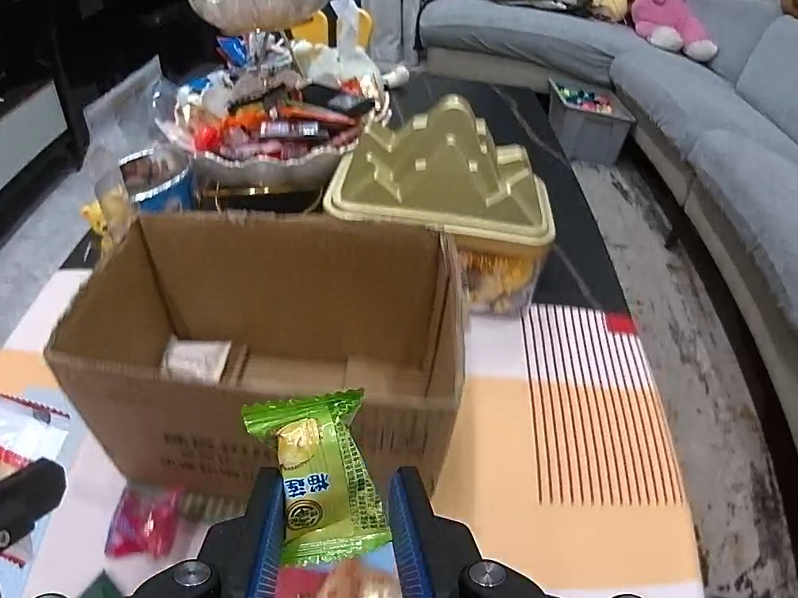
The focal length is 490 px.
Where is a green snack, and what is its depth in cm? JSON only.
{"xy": [336, 521], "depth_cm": 10.8}
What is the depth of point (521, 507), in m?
0.335
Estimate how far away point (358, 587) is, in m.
0.271
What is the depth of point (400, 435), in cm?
23.4
